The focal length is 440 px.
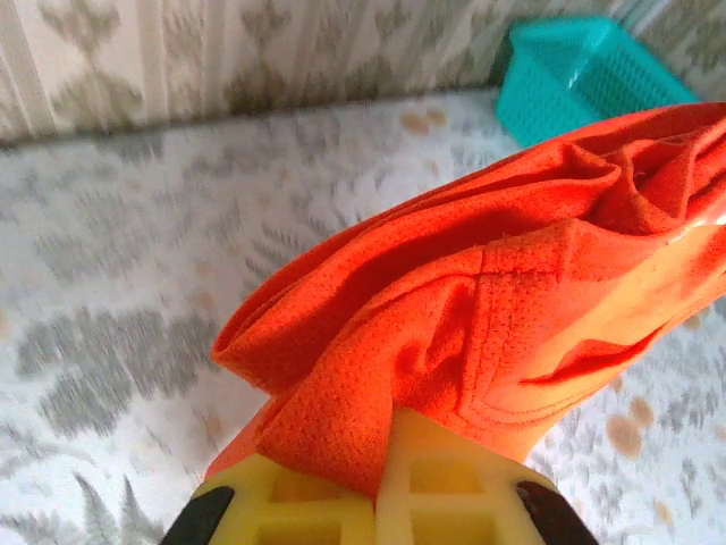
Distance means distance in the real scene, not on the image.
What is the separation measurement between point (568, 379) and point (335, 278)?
0.211ft

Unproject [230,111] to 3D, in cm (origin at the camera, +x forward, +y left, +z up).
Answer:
(45.0, 13.9, 16.5)

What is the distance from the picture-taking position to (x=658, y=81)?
617mm

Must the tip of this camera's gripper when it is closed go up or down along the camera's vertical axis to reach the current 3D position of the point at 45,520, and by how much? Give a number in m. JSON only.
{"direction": "down", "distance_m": 0.107}

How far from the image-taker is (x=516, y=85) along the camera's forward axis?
0.545 metres

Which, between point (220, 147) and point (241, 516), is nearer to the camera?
point (241, 516)

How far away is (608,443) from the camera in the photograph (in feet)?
1.343

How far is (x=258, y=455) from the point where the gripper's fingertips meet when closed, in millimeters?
30

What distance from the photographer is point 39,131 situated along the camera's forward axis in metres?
0.364

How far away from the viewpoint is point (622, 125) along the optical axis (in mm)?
114

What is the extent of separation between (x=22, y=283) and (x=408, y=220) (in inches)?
13.16

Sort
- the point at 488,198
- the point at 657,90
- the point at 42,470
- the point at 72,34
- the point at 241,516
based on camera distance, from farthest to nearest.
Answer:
the point at 657,90 → the point at 72,34 → the point at 42,470 → the point at 488,198 → the point at 241,516

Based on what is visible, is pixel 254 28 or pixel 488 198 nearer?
pixel 488 198

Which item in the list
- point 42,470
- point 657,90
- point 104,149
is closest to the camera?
point 42,470

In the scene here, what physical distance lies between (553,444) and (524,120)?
0.390 metres

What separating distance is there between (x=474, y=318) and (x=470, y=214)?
21 mm

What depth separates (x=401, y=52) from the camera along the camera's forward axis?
1.646 ft

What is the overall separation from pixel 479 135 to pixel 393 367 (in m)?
0.554

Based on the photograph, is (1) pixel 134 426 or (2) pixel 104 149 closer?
(1) pixel 134 426

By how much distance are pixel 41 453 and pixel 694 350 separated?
635 millimetres

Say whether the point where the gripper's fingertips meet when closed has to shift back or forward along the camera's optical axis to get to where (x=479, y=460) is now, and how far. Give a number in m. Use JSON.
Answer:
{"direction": "back", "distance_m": 0.024}

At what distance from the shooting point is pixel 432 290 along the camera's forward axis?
3.11 inches

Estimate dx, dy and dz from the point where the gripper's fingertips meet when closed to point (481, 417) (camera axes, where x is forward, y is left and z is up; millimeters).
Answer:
(1, -23, 3)

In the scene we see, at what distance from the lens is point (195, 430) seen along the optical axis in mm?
299

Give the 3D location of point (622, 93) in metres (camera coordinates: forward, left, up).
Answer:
(0.652, -0.381, 0.268)

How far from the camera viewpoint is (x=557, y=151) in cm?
10.2

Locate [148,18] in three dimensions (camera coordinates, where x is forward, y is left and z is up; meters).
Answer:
(0.333, 0.167, 0.194)
